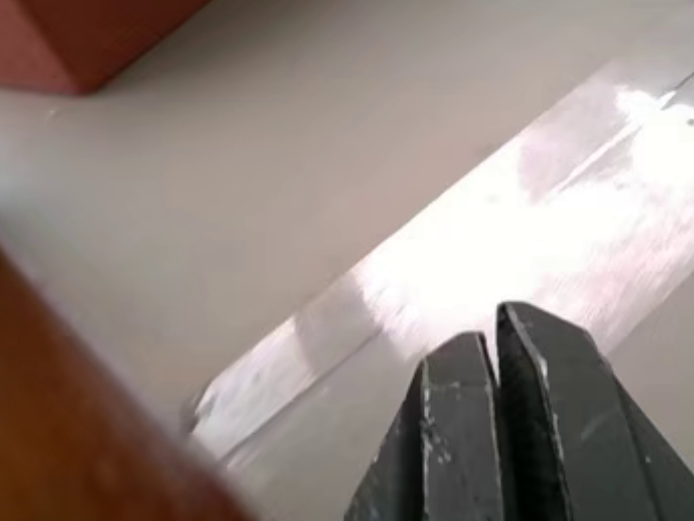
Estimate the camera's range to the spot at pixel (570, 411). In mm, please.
Roughly 70mm.
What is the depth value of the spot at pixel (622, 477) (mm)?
Roughly 63mm.
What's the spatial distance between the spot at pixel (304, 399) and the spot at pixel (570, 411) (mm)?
Roughly 81mm.
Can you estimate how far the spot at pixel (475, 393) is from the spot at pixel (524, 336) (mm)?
Roughly 11mm.
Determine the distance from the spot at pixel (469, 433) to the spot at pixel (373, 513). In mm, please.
Roughly 11mm.
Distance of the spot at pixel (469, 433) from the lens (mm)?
Roughly 70mm.
